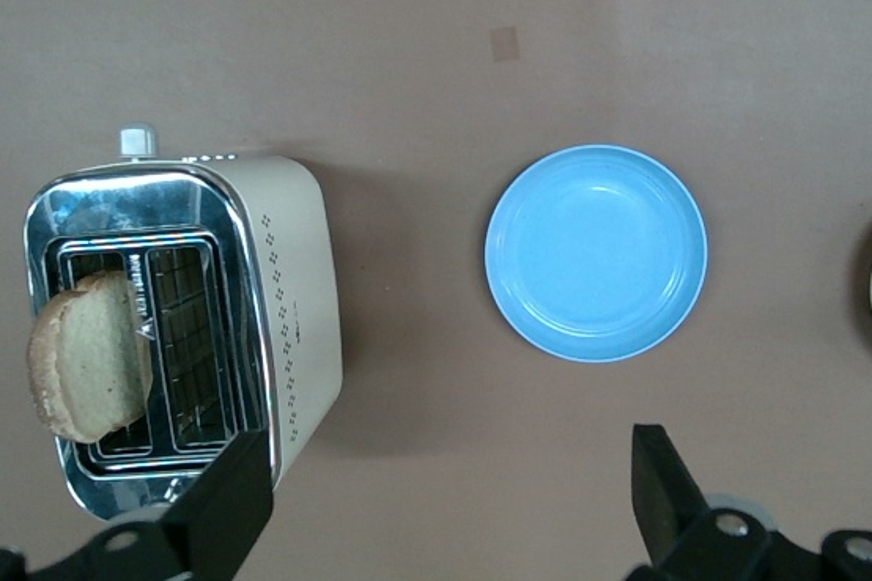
**I'd like to know the distance between the blue plate at (595, 238) and the toaster at (218, 238).**
32.1 cm

**Planning a pinch grasp: is the blue plate at (595, 238) narrower than the 10 cm finger gap? Reply YES or NO.**
NO

**The blue plate at (595, 238) and the slice at (88, 359): which of them is farther from the lens?**
The blue plate

**Let me know the depth of the toaster at (218, 238).**
39.1 cm

